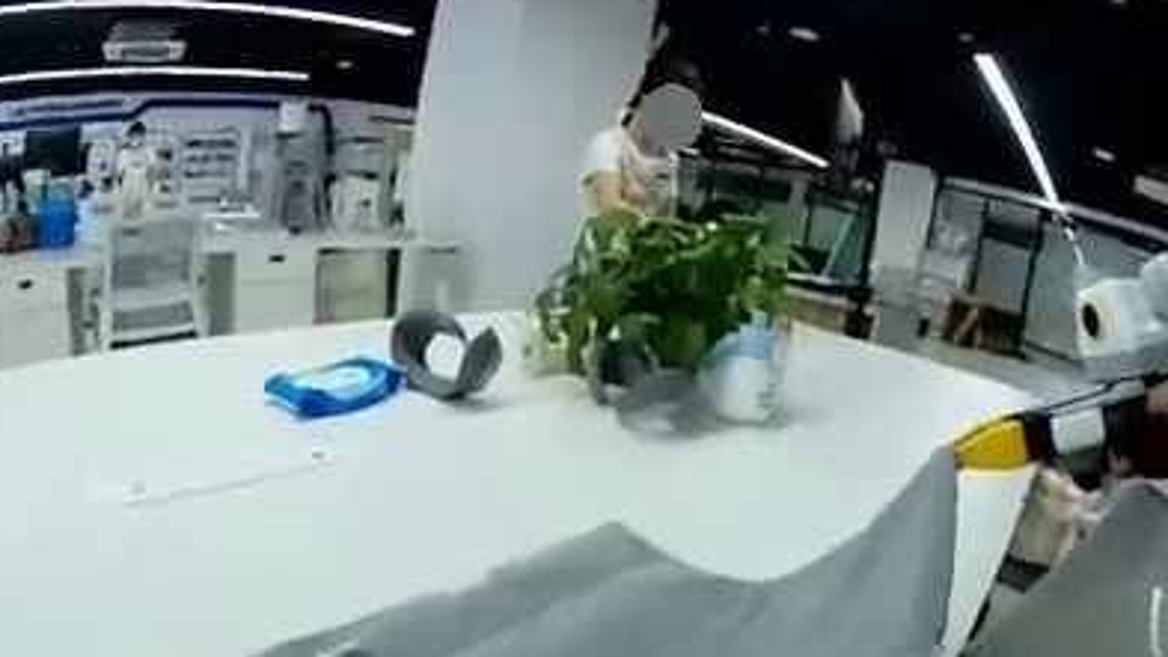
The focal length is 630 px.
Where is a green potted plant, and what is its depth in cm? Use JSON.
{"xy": [649, 289], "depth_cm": 86.9}
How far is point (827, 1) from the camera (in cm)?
336.0
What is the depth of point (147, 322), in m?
1.91
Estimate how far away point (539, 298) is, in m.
0.95
